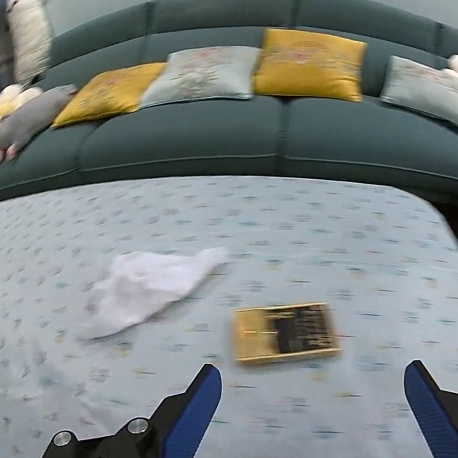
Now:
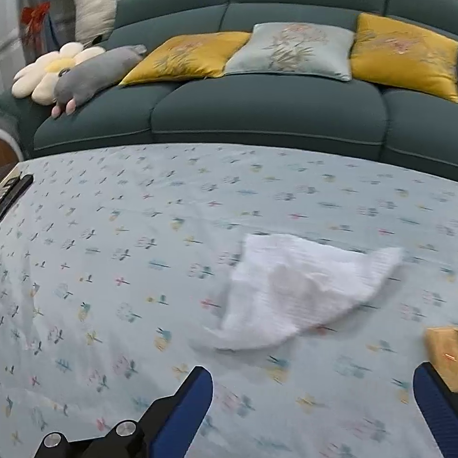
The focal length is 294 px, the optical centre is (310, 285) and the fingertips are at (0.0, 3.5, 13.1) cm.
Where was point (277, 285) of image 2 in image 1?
[122, 289]
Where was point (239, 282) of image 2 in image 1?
[101, 290]
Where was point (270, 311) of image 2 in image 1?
[117, 308]
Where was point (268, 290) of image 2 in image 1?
[116, 294]
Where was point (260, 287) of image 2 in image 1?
[111, 293]
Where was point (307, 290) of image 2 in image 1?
[138, 290]
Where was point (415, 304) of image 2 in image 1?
[234, 292]
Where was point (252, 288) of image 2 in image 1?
[106, 293]
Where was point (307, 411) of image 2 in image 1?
[140, 377]
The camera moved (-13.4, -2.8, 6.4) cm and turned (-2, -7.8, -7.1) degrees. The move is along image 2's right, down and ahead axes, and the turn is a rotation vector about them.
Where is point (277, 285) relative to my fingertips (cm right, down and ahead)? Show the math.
In image 1: (122, 289)
Lens distortion: too large to triangulate
Depth ≈ 21.3 cm
Right of the camera = (x - centre x) · depth / focal length = (277 - 310) · 21.3 / 294 = -2.4 cm
Down from the camera = (y - centre y) · depth / focal length = (285 - 285) · 21.3 / 294 = 0.0 cm
Offset = (right, down, depth) - fingertips = (-2.4, 0.0, 21.3) - (0.0, 3.5, 13.1) = (-2.4, -3.5, 8.2) cm
If I closed now, would that point be between the fingertips? no
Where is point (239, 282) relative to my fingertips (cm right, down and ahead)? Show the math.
In image 1: (101, 290)
Lens distortion: too large to triangulate
Depth ≈ 22.7 cm
Right of the camera = (x - centre x) · depth / focal length = (239 - 310) · 22.7 / 294 = -5.5 cm
Down from the camera = (y - centre y) · depth / focal length = (282 - 285) · 22.7 / 294 = -0.2 cm
Offset = (right, down, depth) - fingertips = (-5.5, -0.2, 22.7) - (0.0, 3.5, 13.1) = (-5.5, -3.7, 9.6) cm
If I closed now, would that point be between the fingertips? no
